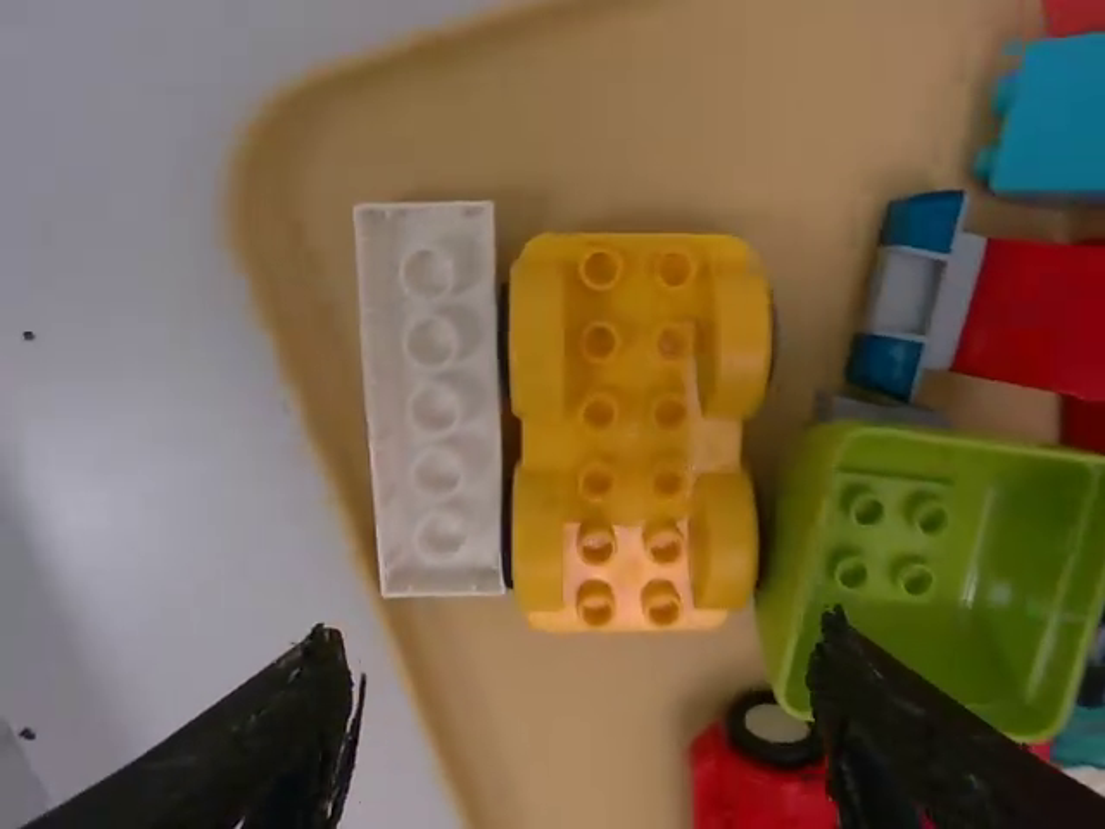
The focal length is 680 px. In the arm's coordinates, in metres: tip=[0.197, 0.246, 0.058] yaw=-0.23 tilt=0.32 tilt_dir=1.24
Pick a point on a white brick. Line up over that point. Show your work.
White brick: pixel (432, 398)
Going straight down, the gripper lands at: (562, 534)
Offset right in the image ≈ -0.031 m
Offset up in the image ≈ 0.031 m
Image right, in the arm's axes = (cos(yaw), sin(yaw)) = (cos(-0.23), sin(-0.23)) = (0.974, -0.228)
Image up, in the arm's axes = (-sin(yaw), cos(yaw)) = (0.228, 0.974)
Move = offset right * image right + offset up * image up = -0.031 * (0.974, -0.228) + 0.031 * (0.228, 0.974) = (-0.023, 0.037) m
New position = tip + move = (0.197, 0.246) + (-0.023, 0.037) = (0.174, 0.283) m
Length of the move = sqrt((-0.023)^2 + 0.037^2) = 0.044 m
Lined up already (within 0.02 m)? 0.044 >= 0.02, so no
